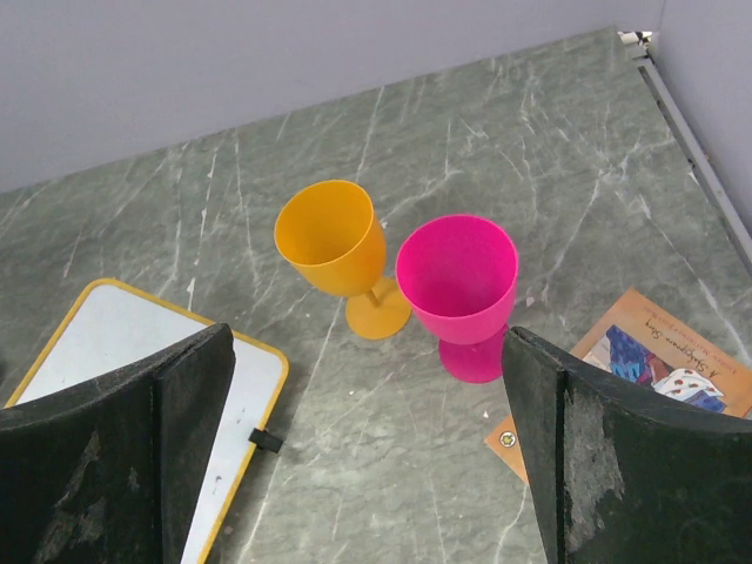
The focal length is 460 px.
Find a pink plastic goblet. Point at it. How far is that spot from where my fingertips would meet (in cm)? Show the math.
Where the fingertips would meet: pixel (375, 331), depth ~ 14.9 cm
Pink plastic goblet: pixel (458, 264), depth ~ 36.9 cm
Ahead = object depth - fingertip depth = 36.9 - 14.9 = 22.0 cm
Right of the fingertips ~ 6.2 cm
Down from the fingertips ~ -2.8 cm
Distance = sqrt(ahead**2 + right**2 + down**2) = sqrt(22.0**2 + 6.2**2 + (-2.8)**2) = 23.0 cm
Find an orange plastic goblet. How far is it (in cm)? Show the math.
Location: (327, 229)
Edges: (319, 288), (381, 230)
Span in pixels = sqrt((381 - 319)**2 + (288 - 230)**2) = 85 px
True span ~ 7.0 cm
Depth = focal length * true span / span in pixels = 460 * 7.0 / 85 = 37.9 cm
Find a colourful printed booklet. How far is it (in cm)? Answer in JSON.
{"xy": [638, 341], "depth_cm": 41.0}
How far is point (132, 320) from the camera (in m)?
0.443
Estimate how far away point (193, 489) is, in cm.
11.5
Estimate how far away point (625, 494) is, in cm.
7.7
